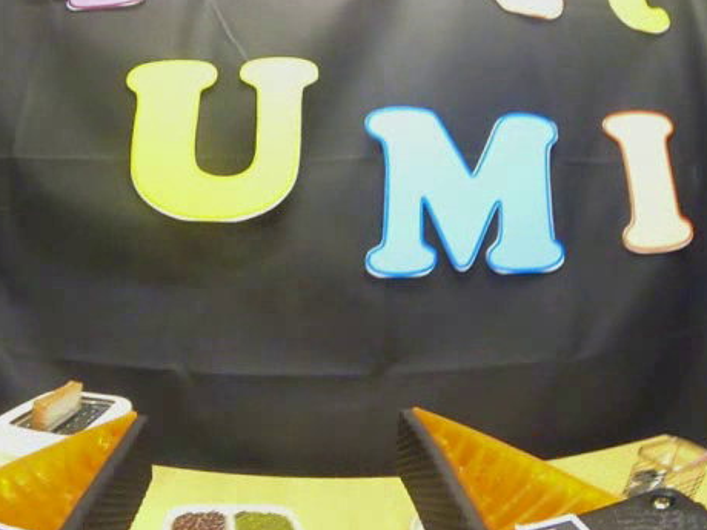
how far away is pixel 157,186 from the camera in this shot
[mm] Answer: Approximately 742 mm.
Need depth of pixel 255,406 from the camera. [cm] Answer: Approximately 75.1 cm.
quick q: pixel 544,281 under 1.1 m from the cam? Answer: Yes.
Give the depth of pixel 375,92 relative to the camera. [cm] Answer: Approximately 79.9 cm.
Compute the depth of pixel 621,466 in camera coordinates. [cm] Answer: Approximately 69.9 cm.
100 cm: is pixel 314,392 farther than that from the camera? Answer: No.
